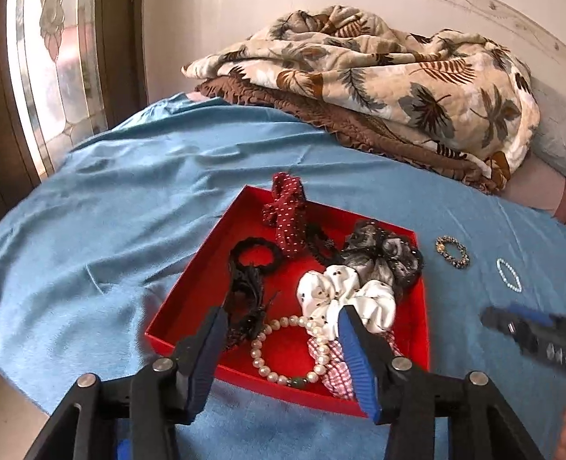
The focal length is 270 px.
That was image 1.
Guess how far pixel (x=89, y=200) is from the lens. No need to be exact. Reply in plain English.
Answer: Somewhere near 356 millimeters.
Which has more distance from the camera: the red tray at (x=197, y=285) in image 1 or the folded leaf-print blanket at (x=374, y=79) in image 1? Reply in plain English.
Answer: The folded leaf-print blanket sits farther back.
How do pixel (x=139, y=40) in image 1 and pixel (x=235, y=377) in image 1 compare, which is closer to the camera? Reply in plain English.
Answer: Pixel (x=235, y=377) in image 1, by the look of it.
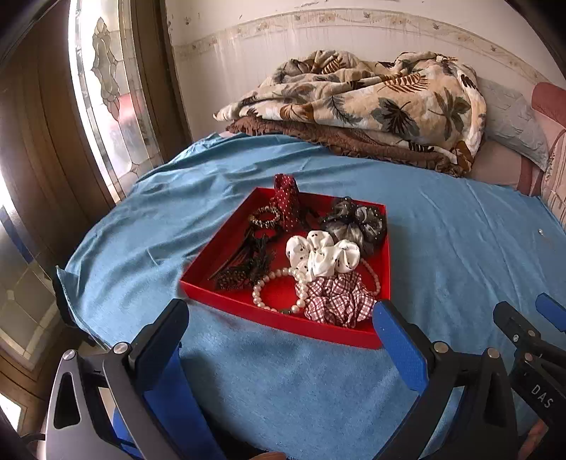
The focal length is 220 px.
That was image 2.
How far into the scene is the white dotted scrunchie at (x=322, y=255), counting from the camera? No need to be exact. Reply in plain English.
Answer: Around 238 millimeters.
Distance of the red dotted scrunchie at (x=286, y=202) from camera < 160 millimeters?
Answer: Nope
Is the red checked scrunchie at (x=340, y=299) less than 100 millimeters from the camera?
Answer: Nope
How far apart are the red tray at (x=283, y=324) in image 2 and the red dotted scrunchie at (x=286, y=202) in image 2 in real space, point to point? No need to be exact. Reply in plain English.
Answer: It comes to 175 millimeters.
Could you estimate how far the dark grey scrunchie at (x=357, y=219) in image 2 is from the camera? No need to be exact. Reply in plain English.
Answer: Close to 298 millimeters.
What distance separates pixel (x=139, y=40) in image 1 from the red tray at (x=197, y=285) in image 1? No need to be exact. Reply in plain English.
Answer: Around 1118 millimeters, point to point.
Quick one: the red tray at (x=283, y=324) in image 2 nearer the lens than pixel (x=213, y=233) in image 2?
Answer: Yep
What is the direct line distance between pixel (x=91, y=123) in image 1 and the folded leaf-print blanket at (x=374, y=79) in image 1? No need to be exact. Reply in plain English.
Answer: Roughly 965 millimeters in a straight line.
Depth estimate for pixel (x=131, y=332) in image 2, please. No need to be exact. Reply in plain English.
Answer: Around 227 millimeters.
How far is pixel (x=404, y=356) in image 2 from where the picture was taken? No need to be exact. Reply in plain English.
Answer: Roughly 70 millimeters.
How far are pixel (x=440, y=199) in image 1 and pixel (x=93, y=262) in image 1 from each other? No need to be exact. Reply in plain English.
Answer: About 581 millimeters apart.
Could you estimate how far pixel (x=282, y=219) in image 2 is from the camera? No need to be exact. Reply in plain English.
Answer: About 341 millimeters.
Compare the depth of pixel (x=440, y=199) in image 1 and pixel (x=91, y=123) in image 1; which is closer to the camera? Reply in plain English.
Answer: Pixel (x=440, y=199) in image 1 is the nearer one.
